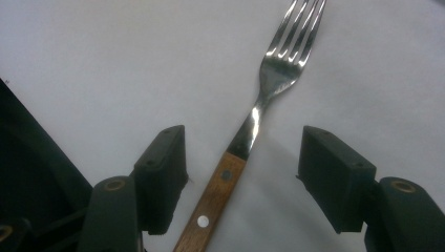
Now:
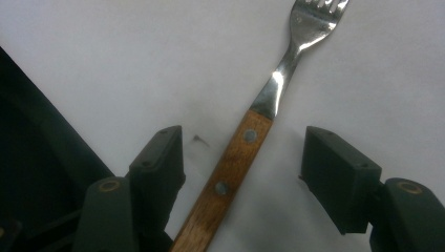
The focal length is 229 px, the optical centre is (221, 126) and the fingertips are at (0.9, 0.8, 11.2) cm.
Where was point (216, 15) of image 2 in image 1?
[199, 69]
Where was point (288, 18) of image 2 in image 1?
[259, 71]
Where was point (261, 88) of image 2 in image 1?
[236, 132]
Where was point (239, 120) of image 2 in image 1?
[218, 160]
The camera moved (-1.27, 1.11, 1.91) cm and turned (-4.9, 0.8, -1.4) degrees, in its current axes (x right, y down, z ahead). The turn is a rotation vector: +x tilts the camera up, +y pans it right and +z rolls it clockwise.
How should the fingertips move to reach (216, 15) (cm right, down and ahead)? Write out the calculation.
Same point in image 1: (199, 69)
Lens distortion: small
Corrected for the turn = (199, 69) rotated by (4.9, -0.8, 1.4) degrees = (197, 47)
Disparity in y = 47 - 15 = 32 px
Pixels from centre = 47 - 126 = -79 px
Depth = (focal length * move down - pixels from centre * move ahead) / disparity = (229 * 1.11 - (-79) * 1.91) / 32 = (254.19 - (-150.89)) / 32 = 405.08 / 32 = 12.7 cm
Right of the camera = (x - centre x) * depth / focal length = (216 - 221) * 12.7 / 229 = -0.3 cm
Down from the camera = (y - centre y) * depth / focal length = (15 - 126) * 12.7 / 229 = -6.2 cm
Offset = (right, down, depth) - fingertips = (-0.3, -6.2, 12.7) - (0.9, 0.8, 11.2) = (-1.2, -7.0, 1.5) cm
Between the fingers? no
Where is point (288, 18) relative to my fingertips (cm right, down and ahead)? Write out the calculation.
Same point in image 1: (259, 71)
Lens distortion: small
Corrected for the turn = (259, 71) rotated by (4.9, -0.8, 1.4) degrees = (258, 51)
Disparity in y = 51 - 18 = 33 px
Pixels from centre = 51 - 126 = -75 px
Depth = (focal length * move down - pixels from centre * move ahead) / disparity = (229 * 1.11 - (-75) * 1.91) / 33 = (254.19 - (-143.25)) / 33 = 397.44 / 33 = 12.0 cm
Right of the camera = (x - centre x) * depth / focal length = (288 - 221) * 12.0 / 229 = 3.5 cm
Down from the camera = (y - centre y) * depth / focal length = (18 - 126) * 12.0 / 229 = -5.7 cm
Offset = (right, down, depth) - fingertips = (3.5, -5.7, 12.0) - (0.9, 0.8, 11.2) = (2.6, -6.5, 0.8) cm
Between the fingers? no
